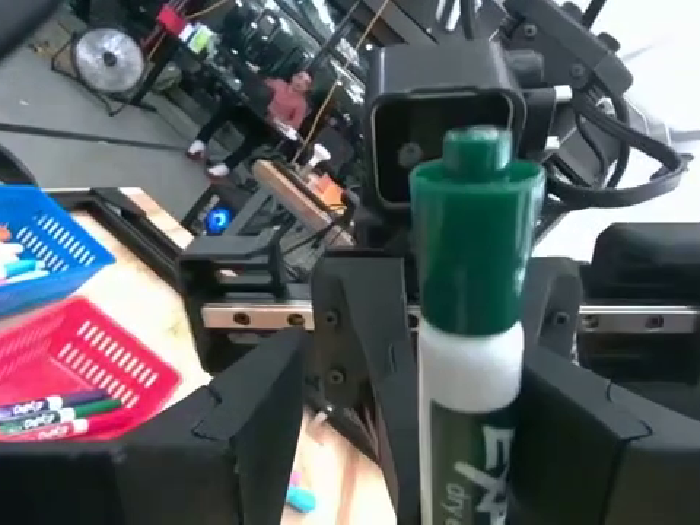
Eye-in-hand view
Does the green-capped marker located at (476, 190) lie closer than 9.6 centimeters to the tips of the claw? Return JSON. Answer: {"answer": true}
